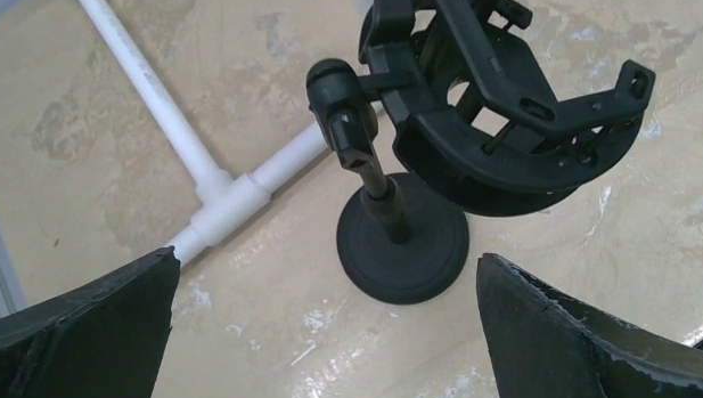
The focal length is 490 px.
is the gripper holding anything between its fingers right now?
no, it's empty

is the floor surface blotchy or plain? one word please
blotchy

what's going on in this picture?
two dark gripper fingers reach in over a tan, scuffed surface where a black stand with a round base and a curved black frame sits next to joined white pipes.

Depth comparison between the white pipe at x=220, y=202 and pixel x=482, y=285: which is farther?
white pipe at x=220, y=202

